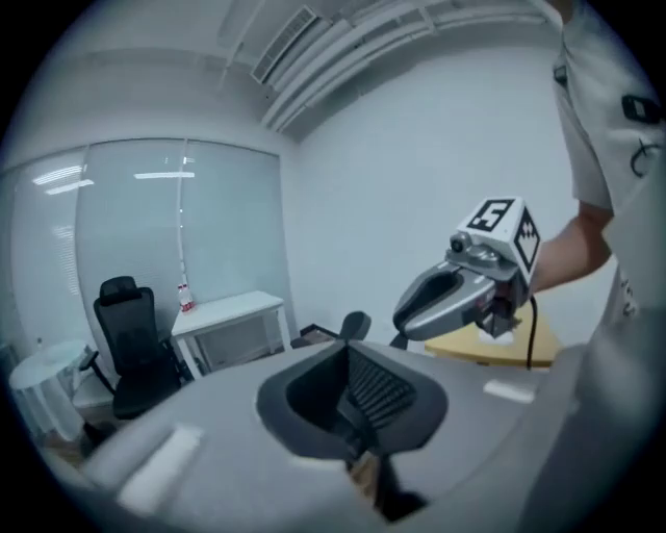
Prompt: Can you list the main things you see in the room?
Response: Office chair, tables, bottle, grippers, a person

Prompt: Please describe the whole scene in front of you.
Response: A fisheye view shows a room with white walls, frosted glass panels and exposed pipes along the ceiling. A black office chair stands near a white table with a bottle on it, and a smaller round table is at the far left. On the right, a person's arm is behind a grey gripper with black-and-white markers, while another set of gripper jaws is in the foreground.

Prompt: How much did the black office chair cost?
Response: I can't tell the chair's price from this photo.

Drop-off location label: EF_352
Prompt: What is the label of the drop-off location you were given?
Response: EF_352

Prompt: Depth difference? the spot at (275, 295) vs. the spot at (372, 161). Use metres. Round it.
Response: About 0.5m.

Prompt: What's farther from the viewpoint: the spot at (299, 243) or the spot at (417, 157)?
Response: The spot at (299, 243) is the farther one.

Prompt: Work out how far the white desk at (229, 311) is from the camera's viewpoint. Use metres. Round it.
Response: Roughly 0.9m.

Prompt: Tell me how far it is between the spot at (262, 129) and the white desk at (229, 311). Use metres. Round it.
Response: They're about 1.9m apart.

